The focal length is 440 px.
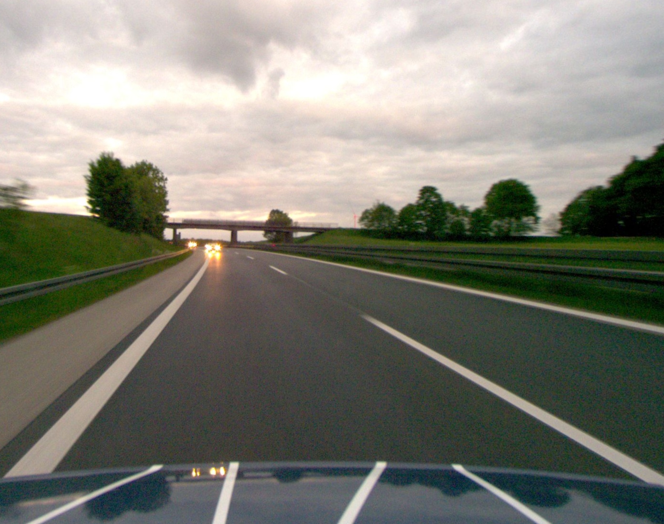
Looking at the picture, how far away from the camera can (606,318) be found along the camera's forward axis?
978 cm

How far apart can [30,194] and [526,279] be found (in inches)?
700

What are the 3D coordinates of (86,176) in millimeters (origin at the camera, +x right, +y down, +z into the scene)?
(-25240, -8722, 39966)

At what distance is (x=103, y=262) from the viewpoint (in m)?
22.0

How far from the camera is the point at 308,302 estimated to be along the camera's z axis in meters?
11.8

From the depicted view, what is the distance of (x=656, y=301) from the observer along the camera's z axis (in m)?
8.85

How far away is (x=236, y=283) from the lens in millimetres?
16306

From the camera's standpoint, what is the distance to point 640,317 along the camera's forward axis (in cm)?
943

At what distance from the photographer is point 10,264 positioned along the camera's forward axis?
12677 mm

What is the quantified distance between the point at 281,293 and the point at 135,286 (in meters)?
5.79

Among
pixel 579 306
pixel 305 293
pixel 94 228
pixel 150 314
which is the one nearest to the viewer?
pixel 150 314

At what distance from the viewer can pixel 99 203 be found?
39892 mm

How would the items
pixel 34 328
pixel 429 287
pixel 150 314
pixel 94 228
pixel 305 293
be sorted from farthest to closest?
pixel 94 228
pixel 429 287
pixel 305 293
pixel 150 314
pixel 34 328

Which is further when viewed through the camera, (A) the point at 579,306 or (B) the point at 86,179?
(B) the point at 86,179

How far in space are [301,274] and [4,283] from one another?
12.5 m

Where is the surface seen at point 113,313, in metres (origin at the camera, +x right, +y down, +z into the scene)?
(-5.17, 1.24, 9.43)

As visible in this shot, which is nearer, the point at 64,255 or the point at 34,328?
the point at 34,328

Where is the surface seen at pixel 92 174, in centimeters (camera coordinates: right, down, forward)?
(-2441, -894, 3978)

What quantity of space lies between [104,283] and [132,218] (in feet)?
102

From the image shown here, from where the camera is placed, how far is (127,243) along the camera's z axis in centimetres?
3379

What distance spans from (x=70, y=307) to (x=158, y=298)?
288 centimetres

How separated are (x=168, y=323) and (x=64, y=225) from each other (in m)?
22.0

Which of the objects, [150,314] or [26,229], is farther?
[26,229]
